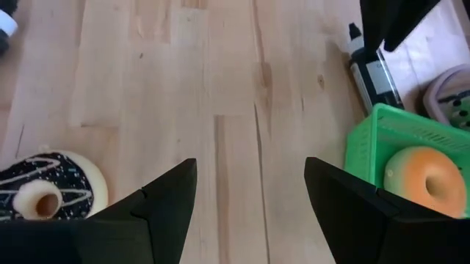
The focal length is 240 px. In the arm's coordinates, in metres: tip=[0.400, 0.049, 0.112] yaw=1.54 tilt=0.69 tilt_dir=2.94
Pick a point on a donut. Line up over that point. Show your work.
Donut: pixel (44, 194)
Where the gripper would land: (227, 190)
Error right in the picture: about -0.140 m
Error up in the picture: about -0.009 m
Picture right, in the arm's axes = (cos(yaw), sin(yaw)) = (cos(1.54), sin(1.54)) = (0.031, 1.000)
Picture up, in the arm's axes = (-sin(yaw), cos(yaw)) = (-1.000, 0.031)
Move = error right * picture right + error up * picture up = -0.140 * (0.031, 1.000) + (-0.009) * (-1.000, 0.031) = (0.005, -0.140) m
Goal = tip + move = (0.400, 0.049) + (0.005, -0.140) = (0.405, -0.091) m
Length of the move = sqrt(0.005^2 + (-0.140)^2) = 0.140 m
Lined up before the move (within 0.02 m)? 0.140 >= 0.02, so no
